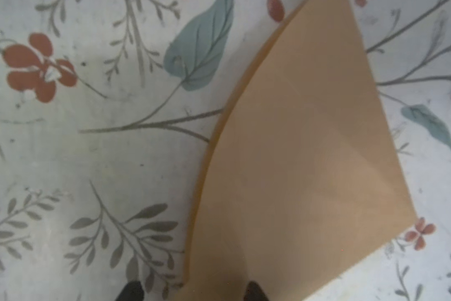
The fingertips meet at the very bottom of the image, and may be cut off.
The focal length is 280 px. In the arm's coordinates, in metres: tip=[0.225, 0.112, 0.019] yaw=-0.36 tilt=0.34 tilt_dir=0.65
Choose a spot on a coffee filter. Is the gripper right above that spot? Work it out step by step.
Coffee filter: pixel (296, 154)
Going straight down, the gripper lands at: (186, 280)
Offset right in the image ≈ 0.040 m
Offset up in the image ≈ 0.043 m
Image right, in the arm's axes = (cos(yaw), sin(yaw)) = (cos(-0.36), sin(-0.36)) = (0.936, -0.352)
Image up, in the arm's axes = (-sin(yaw), cos(yaw)) = (0.352, 0.936)
Move = offset right · image right + offset up · image up = 0.040 · (0.936, -0.352) + 0.043 · (0.352, 0.936) = (0.053, 0.026) m
New position = tip + move = (0.225, 0.112) + (0.053, 0.026) = (0.278, 0.138) m
Length of the move = √(0.053² + 0.026²) = 0.059 m
Lined up (within 0.02 m)? 0.059 ≥ 0.02, so no
